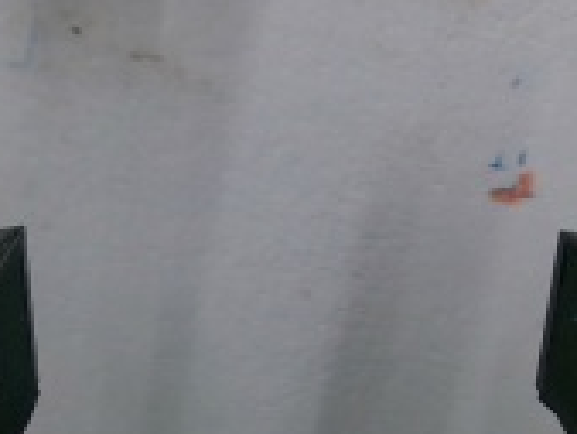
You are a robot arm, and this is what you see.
Relative to the camera, point (476, 179) sits at a depth of 6.1 inches.
The depth at point (15, 175) is 6.1 inches.
The vector from point (15, 175) to point (373, 398) has a length of 3.6 inches.
The range from the camera to point (244, 408) is 6.3 inches.
The actual distance between point (575, 326) and point (476, 179) is close to 2.3 inches.
From where the picture was taken, point (575, 326) is about 3.9 inches away.
The distance from the camera to point (339, 93) is 6.0 inches.
